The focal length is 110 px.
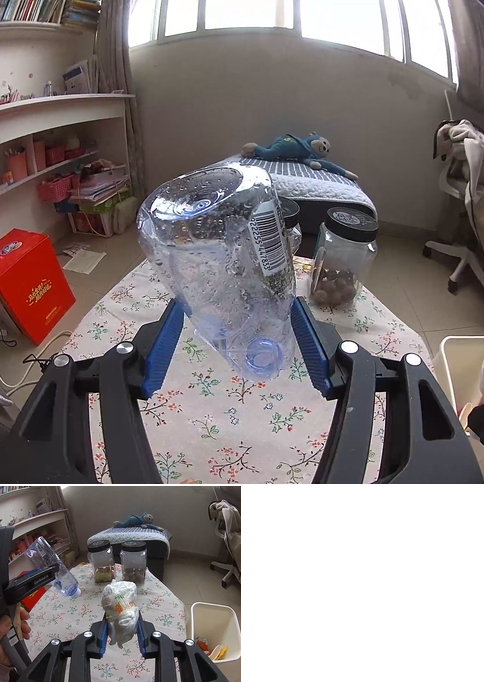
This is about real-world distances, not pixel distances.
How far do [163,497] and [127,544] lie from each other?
96.6cm

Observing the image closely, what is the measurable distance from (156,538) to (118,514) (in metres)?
0.74

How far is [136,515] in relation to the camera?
834mm

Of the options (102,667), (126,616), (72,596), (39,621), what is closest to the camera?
(126,616)

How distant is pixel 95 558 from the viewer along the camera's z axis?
40.8 cm

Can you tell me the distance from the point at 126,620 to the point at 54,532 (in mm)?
1610

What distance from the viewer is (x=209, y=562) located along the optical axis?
1035mm

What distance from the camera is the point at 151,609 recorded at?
0.33 meters

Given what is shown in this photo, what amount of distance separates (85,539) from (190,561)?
1.36 meters

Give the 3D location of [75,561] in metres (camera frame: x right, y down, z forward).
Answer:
(-0.593, -0.291, 1.349)

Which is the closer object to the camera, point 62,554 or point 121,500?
point 121,500

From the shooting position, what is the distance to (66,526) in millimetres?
1136

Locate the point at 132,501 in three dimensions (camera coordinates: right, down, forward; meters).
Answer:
(0.122, -0.883, 0.922)

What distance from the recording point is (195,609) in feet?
1.05

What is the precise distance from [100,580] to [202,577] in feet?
3.05

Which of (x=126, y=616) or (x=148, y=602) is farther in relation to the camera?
(x=148, y=602)

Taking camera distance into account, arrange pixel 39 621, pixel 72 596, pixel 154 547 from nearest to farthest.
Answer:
pixel 72 596 → pixel 39 621 → pixel 154 547

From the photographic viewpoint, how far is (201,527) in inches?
33.79

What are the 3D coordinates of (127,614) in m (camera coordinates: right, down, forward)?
(0.006, 0.026, 0.092)

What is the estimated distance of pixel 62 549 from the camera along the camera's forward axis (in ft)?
3.73

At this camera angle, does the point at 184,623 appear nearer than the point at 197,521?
Yes

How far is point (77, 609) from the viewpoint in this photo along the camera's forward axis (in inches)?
14.36

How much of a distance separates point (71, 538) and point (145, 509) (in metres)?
0.98
